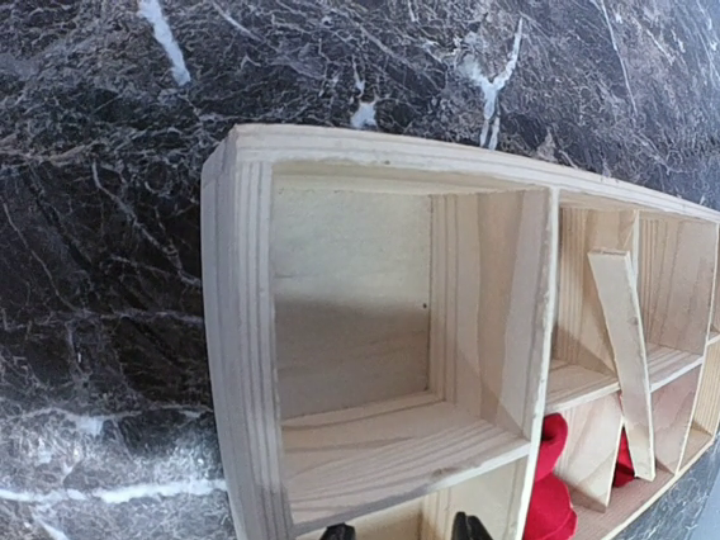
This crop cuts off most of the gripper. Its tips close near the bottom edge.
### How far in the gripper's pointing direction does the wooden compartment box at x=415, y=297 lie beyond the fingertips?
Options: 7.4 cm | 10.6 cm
7.4 cm

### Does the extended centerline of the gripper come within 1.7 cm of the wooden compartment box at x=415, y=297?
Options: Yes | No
No

